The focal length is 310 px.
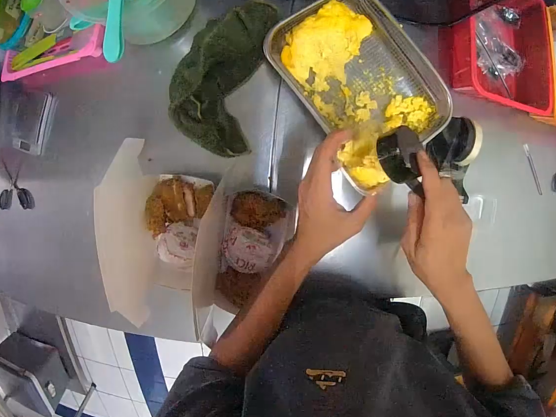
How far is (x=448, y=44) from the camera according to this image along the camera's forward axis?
17.83 inches

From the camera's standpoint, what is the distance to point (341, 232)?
1.134 feet

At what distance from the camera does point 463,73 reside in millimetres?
423

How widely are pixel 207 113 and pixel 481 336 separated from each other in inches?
20.23

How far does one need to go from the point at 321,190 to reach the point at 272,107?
22.5 cm

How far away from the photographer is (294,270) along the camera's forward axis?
36.3 cm

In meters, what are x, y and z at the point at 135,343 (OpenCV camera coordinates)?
(-0.873, 0.763, 1.519)

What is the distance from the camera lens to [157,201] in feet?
1.50

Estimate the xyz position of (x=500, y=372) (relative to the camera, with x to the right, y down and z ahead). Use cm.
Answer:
(27.8, 22.4, 27.7)

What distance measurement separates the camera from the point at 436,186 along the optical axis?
10.41 inches

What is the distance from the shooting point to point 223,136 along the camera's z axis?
479 millimetres

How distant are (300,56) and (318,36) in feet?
0.14

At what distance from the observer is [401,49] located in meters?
0.43

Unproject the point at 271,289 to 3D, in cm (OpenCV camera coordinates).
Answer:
(-1.0, 9.9, 36.6)

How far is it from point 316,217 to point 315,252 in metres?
0.04

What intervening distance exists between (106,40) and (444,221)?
1.485 ft

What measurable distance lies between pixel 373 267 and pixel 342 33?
0.41 metres

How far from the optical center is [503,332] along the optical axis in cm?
145.2
